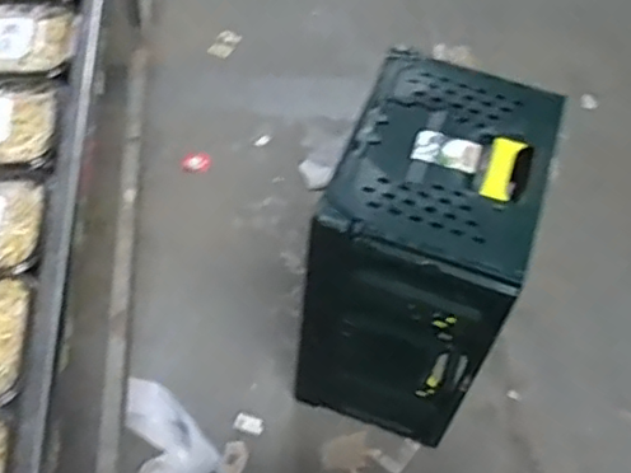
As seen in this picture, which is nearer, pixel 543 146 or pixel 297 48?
pixel 543 146

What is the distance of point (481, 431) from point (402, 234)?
0.732 metres

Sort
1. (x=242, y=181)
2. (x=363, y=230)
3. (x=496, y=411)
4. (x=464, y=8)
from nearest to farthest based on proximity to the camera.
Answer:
(x=363, y=230) < (x=496, y=411) < (x=242, y=181) < (x=464, y=8)

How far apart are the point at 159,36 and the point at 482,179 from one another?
1657 millimetres

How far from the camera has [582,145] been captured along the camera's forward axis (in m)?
2.261

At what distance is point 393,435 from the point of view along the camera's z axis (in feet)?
5.230

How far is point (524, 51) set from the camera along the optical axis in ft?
7.880

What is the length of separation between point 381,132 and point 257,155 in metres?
0.993

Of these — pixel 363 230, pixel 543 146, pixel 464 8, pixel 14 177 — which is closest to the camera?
pixel 14 177

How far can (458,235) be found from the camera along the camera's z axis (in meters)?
1.089

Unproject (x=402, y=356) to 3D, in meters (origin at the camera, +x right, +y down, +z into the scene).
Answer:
(0.152, 0.210, 1.325)

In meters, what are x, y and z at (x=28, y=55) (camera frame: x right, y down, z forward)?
(-0.323, -0.204, 0.867)

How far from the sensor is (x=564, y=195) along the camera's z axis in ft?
6.990

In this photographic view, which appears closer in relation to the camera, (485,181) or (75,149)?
(75,149)

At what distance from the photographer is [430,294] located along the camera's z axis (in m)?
1.130

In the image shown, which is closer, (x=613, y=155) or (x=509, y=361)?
(x=509, y=361)

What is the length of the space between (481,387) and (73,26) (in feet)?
3.866

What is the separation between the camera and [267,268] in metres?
1.934

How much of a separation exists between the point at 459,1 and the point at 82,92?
172.5cm

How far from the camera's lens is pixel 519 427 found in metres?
1.651

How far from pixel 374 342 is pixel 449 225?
12.13 inches

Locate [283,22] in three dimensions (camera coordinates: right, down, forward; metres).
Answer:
(-0.103, -0.683, 2.433)

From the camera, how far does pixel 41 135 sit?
0.796 meters
